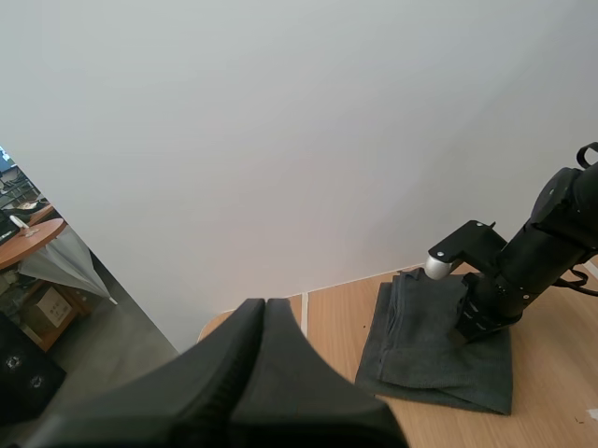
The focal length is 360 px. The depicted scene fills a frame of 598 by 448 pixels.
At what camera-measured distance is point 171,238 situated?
64.3 cm

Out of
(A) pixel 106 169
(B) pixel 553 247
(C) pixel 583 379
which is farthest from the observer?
(A) pixel 106 169

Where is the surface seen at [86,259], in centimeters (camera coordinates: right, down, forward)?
(-142.5, 24.7, 234.7)

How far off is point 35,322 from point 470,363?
2.551 metres

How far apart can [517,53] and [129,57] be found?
506 millimetres

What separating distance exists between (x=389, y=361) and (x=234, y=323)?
0.456 m

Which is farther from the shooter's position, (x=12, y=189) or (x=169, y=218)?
(x=12, y=189)

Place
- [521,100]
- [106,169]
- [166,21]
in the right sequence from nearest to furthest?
[166,21]
[521,100]
[106,169]

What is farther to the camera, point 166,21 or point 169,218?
point 169,218

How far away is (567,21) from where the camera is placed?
0.442 meters

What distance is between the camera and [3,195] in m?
2.373

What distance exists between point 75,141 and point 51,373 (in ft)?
6.331

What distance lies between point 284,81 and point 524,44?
310mm

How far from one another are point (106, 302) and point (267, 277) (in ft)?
7.571

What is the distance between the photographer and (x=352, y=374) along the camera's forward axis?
0.512m

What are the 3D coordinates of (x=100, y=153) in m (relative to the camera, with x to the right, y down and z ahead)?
(-0.317, -0.106, 0.557)

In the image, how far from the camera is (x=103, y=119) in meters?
0.528

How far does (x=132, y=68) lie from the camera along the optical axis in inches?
19.11

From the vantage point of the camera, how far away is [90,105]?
1.693 feet

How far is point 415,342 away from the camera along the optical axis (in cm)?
51.3

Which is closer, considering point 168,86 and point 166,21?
point 166,21

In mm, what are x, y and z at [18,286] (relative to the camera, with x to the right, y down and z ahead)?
(-1747, 390, 2189)

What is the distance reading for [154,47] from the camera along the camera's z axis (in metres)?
0.470
